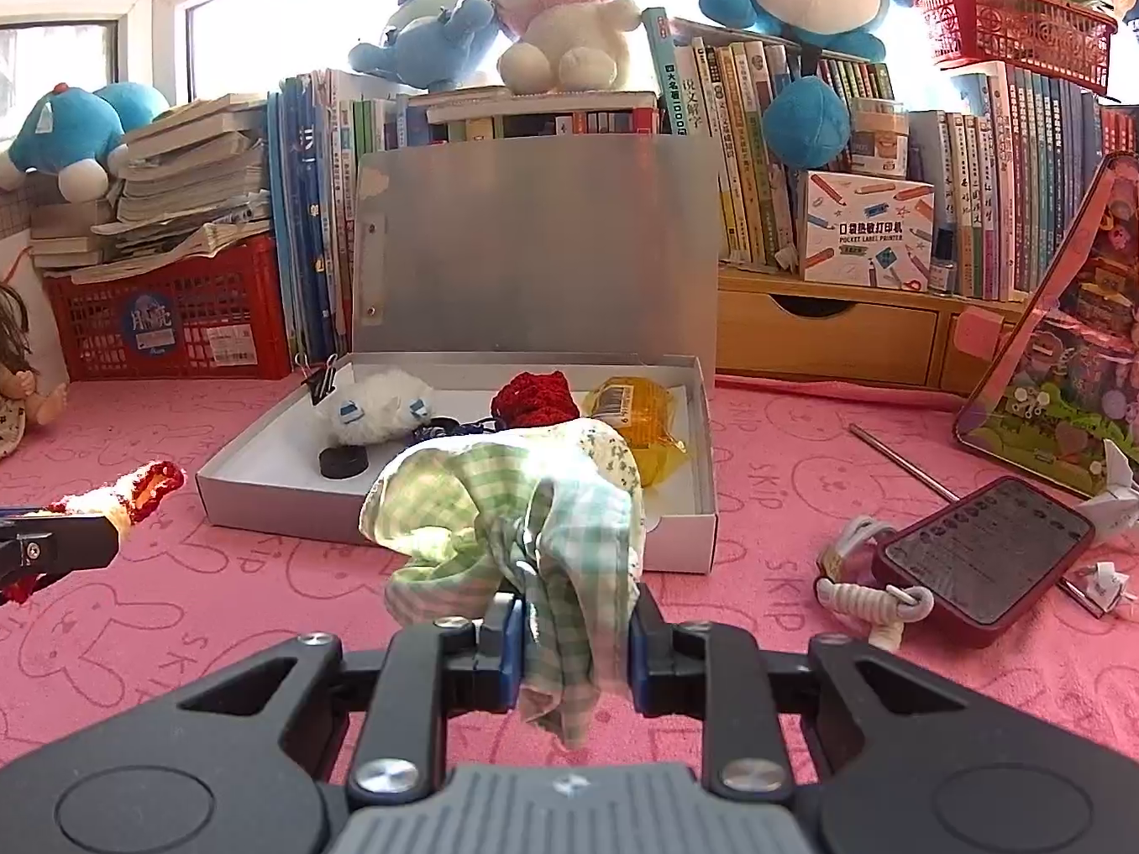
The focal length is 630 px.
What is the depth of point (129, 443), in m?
0.444
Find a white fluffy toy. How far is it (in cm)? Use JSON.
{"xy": [385, 406], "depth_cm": 39.4}
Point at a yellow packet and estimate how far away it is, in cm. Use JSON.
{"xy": [632, 406], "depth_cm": 36.1}
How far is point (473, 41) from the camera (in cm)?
50.2
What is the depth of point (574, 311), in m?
0.507
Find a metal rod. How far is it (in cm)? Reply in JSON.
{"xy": [857, 432], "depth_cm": 43.2}
